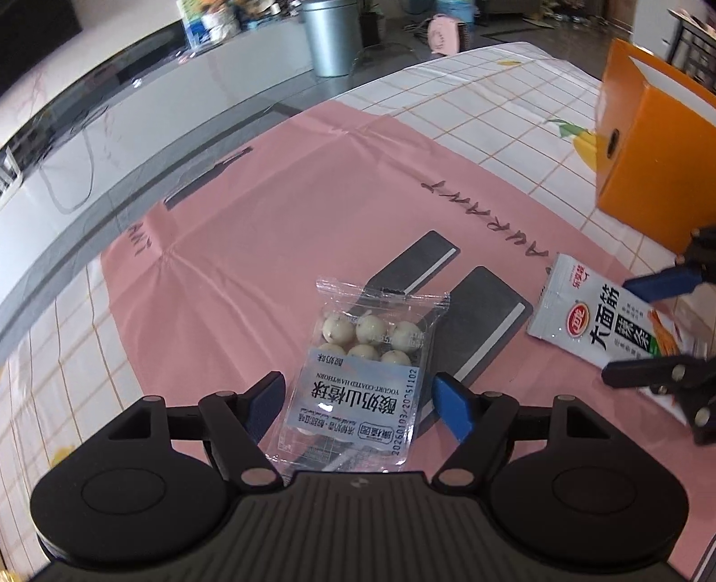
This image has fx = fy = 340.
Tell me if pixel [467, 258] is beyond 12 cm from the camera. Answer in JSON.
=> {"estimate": true}
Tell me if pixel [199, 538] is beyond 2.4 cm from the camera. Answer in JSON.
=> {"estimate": true}
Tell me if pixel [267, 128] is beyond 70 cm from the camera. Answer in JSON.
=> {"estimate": true}
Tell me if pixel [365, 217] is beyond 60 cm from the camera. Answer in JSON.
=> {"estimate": false}
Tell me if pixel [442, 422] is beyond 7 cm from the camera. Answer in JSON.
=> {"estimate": true}
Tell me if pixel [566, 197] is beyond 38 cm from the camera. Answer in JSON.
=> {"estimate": false}
